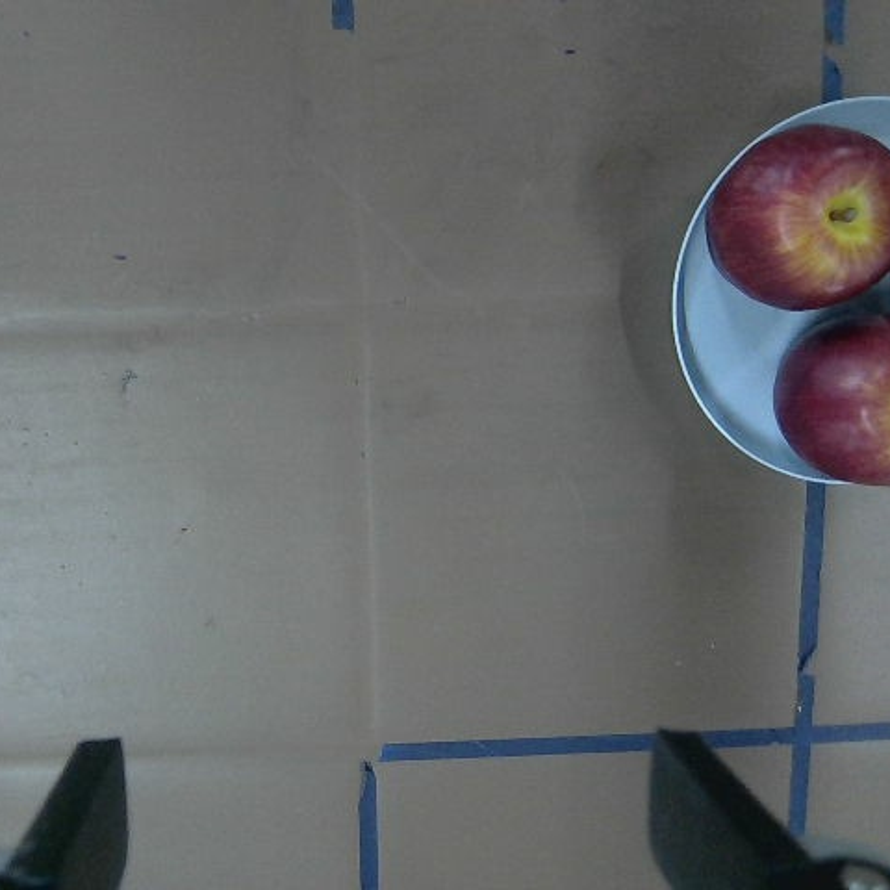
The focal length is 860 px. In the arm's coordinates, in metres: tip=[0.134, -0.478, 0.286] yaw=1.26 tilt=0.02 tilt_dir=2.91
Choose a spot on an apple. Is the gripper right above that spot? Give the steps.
Apple: at (807, 214)
Spot straight below the gripper: (345, 509)
Error right in the picture ≈ 0.191 m
Error up in the picture ≈ 0.131 m
Picture right, in the arm's axes = (cos(yaw), sin(yaw)) = (cos(1.26), sin(1.26)) = (0.306, 0.952)
Picture up, in the arm's axes = (-sin(yaw), cos(yaw)) = (-0.952, 0.306)
Move = error right · picture right + error up · picture up = 0.191 · (0.306, 0.952) + 0.131 · (-0.952, 0.306) = (-0.066, 0.222) m
Target = tip + move = (0.134, -0.478) + (-0.066, 0.222) = (0.068, -0.256) m
Length of the move = √((-0.066)² + 0.222²) = 0.232 m
Lined up (within 0.02 m)? 0.232 ≥ 0.02, so no
